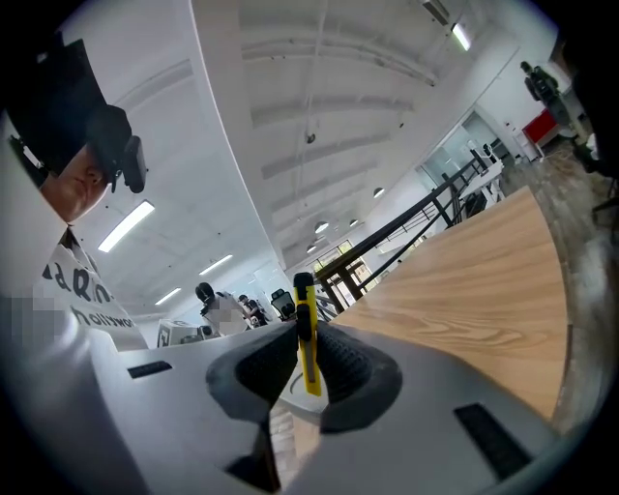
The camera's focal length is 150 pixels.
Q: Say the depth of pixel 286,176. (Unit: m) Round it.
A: It's 3.8 m away.
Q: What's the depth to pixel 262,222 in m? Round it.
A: It's about 2.3 m away.
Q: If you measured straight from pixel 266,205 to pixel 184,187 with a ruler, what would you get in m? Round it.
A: Estimated: 2.0 m.
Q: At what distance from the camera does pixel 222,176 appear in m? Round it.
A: About 2.6 m from the camera.
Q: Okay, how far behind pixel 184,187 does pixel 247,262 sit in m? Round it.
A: 3.4 m, approximately.
